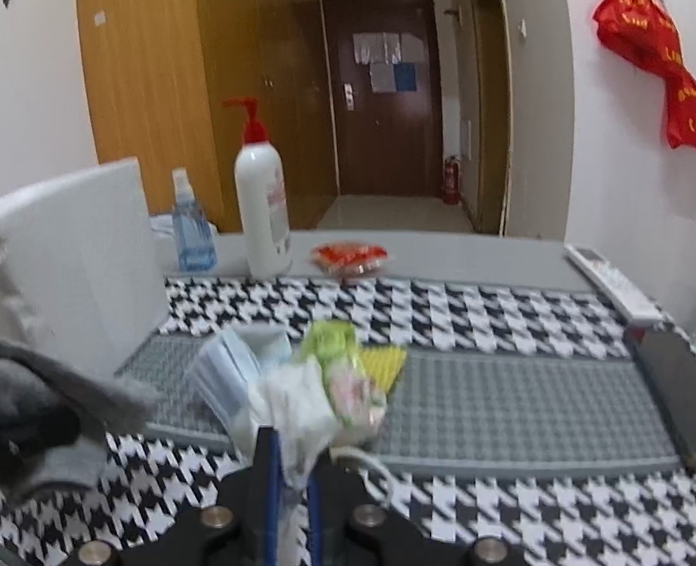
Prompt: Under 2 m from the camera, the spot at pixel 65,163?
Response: Yes

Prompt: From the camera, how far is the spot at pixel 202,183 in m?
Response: 1.48 m

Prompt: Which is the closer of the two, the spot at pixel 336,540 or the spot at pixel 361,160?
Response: The spot at pixel 336,540

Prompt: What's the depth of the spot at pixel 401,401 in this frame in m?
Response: 0.26 m

